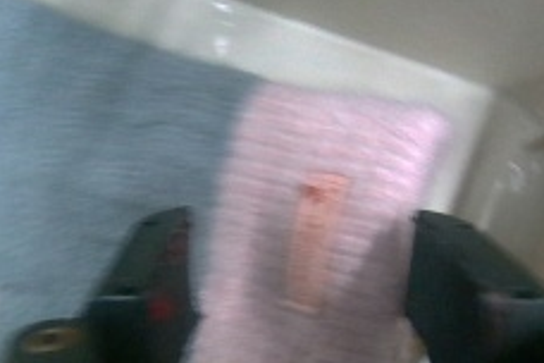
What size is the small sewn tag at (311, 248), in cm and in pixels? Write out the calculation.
Real size ≈ 3.4 cm
Edges: (298, 310), (327, 174)
Apparent size = √((327 - 298)² + (310 - 174)²) = 139 px
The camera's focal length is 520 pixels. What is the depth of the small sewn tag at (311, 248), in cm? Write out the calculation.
Depth = focal length · real size / apparent size = 520 · 3.4 / 139 = 12.7 cm
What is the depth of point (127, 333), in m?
0.077
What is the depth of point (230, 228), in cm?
13.3
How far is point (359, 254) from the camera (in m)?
0.118
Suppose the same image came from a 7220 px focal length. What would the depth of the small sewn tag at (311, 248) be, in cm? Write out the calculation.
Depth = focal length · real size / apparent size = 7220 · 3.4 / 139 = 176.6 cm
